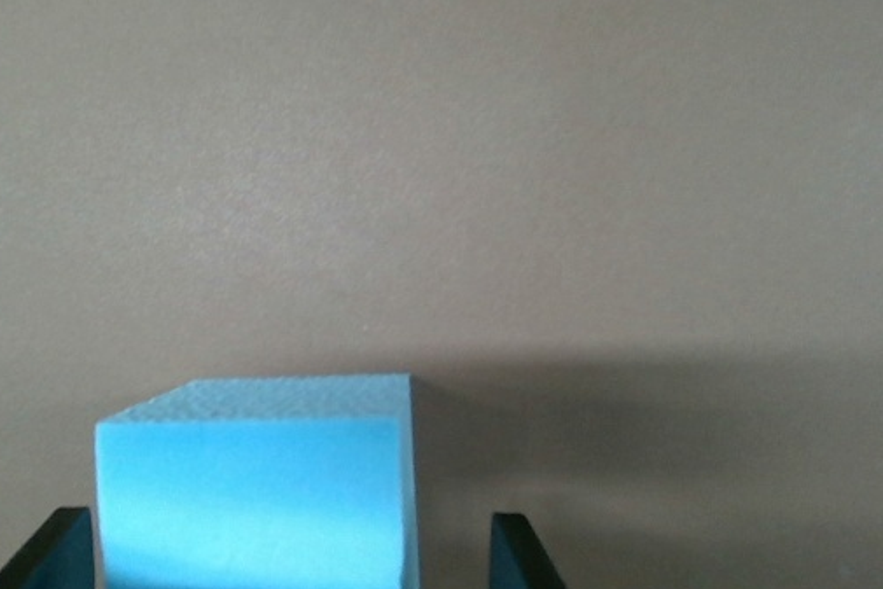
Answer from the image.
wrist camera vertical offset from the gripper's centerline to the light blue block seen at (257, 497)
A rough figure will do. up by 1 inch
